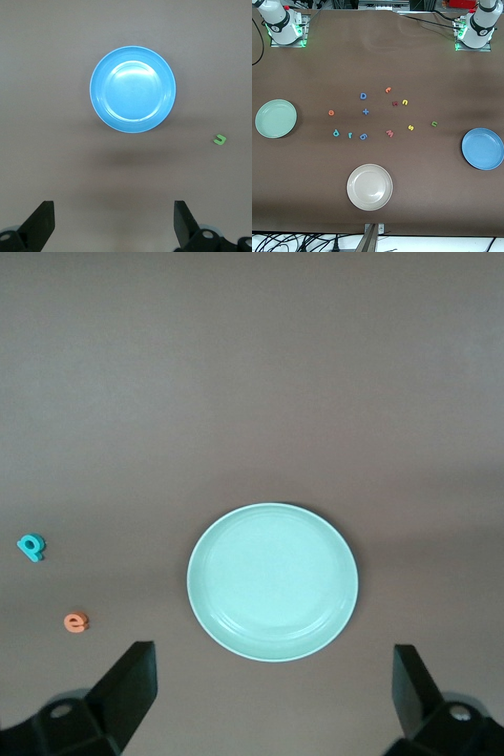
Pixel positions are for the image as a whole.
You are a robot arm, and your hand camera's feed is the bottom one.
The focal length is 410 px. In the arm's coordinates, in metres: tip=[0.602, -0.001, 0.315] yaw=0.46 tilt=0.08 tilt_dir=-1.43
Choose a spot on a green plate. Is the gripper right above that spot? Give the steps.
Green plate: at (271, 581)
Where the gripper would land: (299, 508)
Offset right in the picture ≈ -0.035 m
Offset up in the picture ≈ -0.092 m
Picture right, in the arm's axes = (cos(yaw), sin(yaw)) = (cos(0.46), sin(0.46)) = (0.896, 0.444)
Picture up, in the arm's axes = (-sin(yaw), cos(yaw)) = (-0.444, 0.896)
Move = offset right × picture right + offset up × picture up = -0.035 × (0.896, 0.444) + (-0.092) × (-0.444, 0.896) = (0.009, -0.098) m
New position = tip + move = (0.602, -0.001) + (0.009, -0.098) = (0.611, -0.099) m
Length of the move = √(0.009² + (-0.098)²) = 0.098 m
Lined up (within 0.02 m)? 0.098 ≥ 0.02, so no
